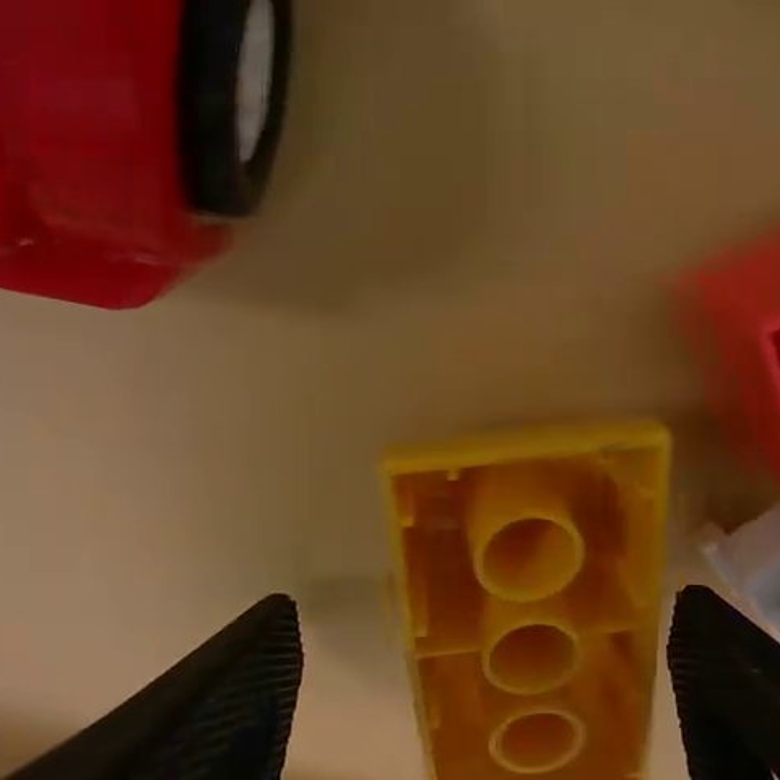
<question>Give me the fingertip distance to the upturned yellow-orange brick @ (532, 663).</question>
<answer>About 12 mm straight-line.</answer>
